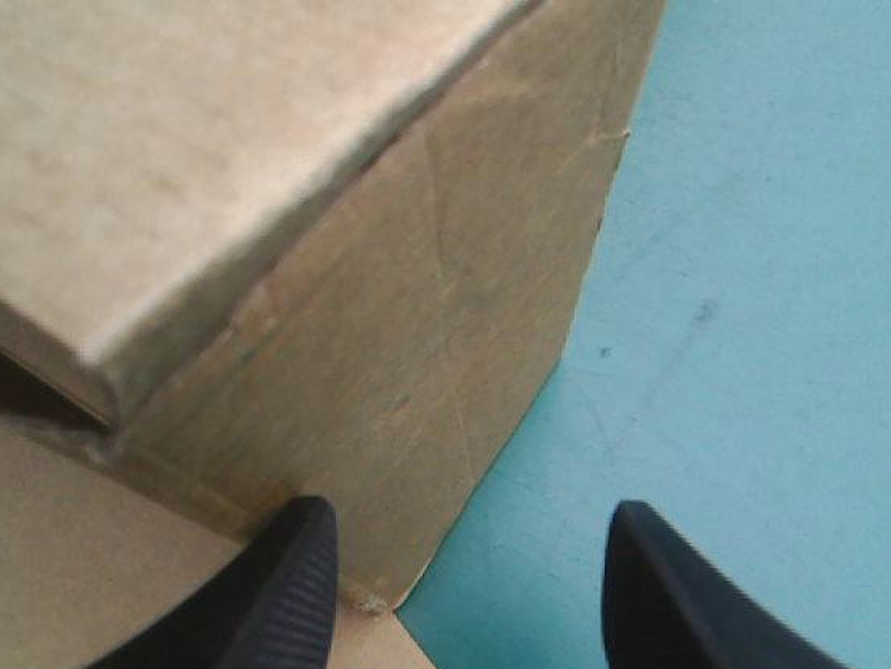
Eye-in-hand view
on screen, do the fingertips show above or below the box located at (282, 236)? below
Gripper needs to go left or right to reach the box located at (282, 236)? left
